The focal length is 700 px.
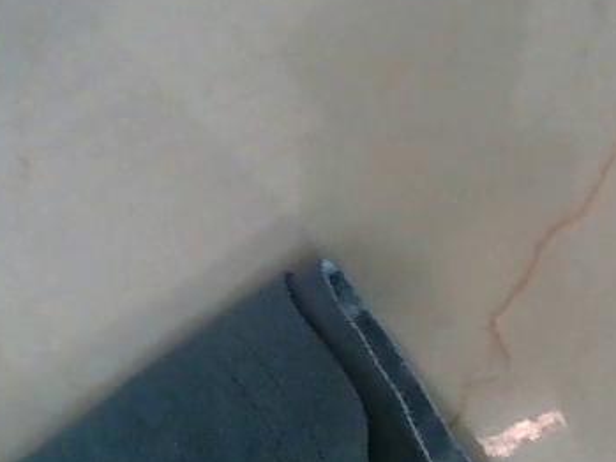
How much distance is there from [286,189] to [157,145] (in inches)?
0.95

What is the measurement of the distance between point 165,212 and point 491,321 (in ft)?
0.211

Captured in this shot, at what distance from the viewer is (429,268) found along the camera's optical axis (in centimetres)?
12.7

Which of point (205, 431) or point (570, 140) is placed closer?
point (570, 140)

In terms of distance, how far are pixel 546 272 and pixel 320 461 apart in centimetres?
5.6

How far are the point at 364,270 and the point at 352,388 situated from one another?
23 millimetres

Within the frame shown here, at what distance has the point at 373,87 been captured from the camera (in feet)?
0.393

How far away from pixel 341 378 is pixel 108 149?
2.34 inches

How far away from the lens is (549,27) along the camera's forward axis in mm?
112

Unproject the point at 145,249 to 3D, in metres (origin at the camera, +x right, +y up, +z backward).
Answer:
(-0.030, -0.004, -0.136)

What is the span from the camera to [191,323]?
0.454 feet

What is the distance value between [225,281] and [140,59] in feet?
0.137

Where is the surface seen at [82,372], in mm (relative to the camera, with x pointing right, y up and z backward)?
(-46, -29, -146)

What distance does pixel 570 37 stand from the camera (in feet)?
0.367

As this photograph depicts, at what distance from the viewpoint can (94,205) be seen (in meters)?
0.135

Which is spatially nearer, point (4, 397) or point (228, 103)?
point (228, 103)

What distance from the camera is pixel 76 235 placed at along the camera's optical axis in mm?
137

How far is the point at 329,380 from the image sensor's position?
13.1cm

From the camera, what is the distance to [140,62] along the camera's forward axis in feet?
0.412

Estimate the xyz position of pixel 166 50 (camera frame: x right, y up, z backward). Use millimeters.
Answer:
(-24, 30, -124)
